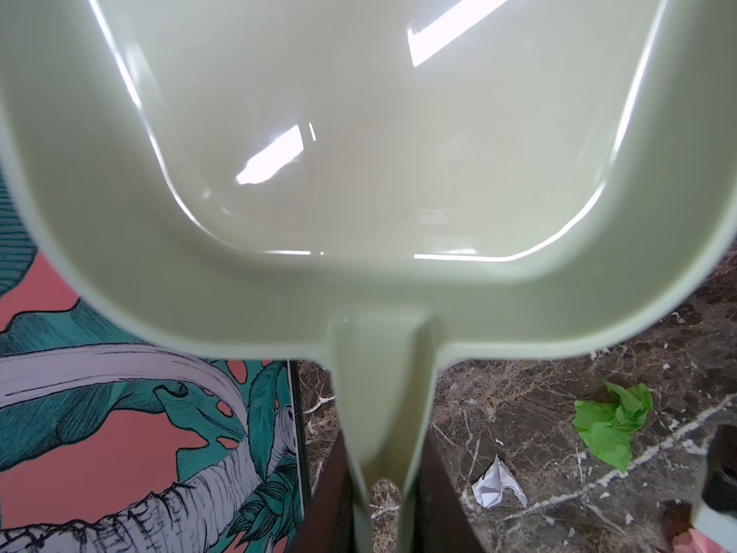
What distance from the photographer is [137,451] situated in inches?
14.47

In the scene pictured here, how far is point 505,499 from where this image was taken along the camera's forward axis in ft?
1.159

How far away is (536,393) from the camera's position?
36.5cm

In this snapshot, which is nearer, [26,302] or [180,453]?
[26,302]

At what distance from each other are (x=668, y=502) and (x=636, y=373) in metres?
0.110

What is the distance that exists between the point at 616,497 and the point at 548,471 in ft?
0.200

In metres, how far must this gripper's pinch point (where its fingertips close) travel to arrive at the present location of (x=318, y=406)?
0.449

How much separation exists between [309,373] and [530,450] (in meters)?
0.343

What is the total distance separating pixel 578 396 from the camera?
1.130 feet

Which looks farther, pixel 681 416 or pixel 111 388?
pixel 111 388

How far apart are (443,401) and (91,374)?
412mm

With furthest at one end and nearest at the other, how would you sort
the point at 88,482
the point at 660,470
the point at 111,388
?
the point at 111,388
the point at 88,482
the point at 660,470

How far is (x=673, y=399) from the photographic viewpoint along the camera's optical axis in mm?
303

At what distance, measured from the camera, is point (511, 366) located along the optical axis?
38.7 centimetres

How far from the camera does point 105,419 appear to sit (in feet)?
1.162

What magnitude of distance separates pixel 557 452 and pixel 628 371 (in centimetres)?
11.4

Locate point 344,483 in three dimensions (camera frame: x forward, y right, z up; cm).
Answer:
(7.5, -0.5, -4.6)

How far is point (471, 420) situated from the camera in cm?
39.4

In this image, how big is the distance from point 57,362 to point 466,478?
465mm

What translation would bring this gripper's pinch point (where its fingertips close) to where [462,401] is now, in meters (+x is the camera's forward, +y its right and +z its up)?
(0.310, 0.120, -0.104)

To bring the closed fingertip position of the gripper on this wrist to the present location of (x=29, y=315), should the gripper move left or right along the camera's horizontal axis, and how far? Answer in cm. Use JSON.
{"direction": "left", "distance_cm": 34.7}

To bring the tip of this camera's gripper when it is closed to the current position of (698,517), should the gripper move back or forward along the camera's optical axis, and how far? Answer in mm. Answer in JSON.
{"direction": "forward", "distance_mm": 53}

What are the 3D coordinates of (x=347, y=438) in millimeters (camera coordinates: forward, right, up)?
(58, -4, -28)

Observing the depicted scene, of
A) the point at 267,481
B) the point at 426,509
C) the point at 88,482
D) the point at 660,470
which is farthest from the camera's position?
the point at 267,481

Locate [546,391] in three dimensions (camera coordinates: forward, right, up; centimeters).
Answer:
(36.1, 21.2, -12.7)

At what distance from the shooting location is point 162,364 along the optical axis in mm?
426

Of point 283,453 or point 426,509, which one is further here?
point 283,453
